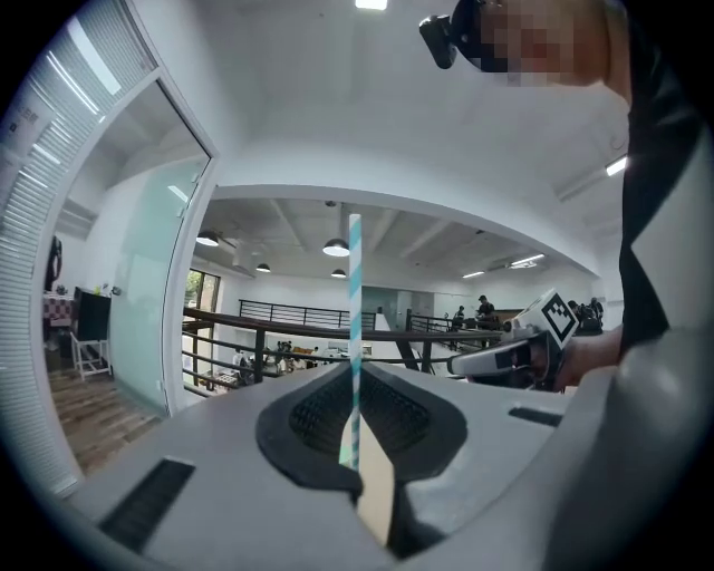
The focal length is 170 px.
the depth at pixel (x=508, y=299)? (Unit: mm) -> 5465 mm
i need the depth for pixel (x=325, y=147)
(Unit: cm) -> 135.3 cm
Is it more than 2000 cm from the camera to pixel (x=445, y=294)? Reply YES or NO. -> NO
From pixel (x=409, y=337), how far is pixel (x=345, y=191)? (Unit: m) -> 1.328 m
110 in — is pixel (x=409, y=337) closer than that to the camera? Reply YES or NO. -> YES
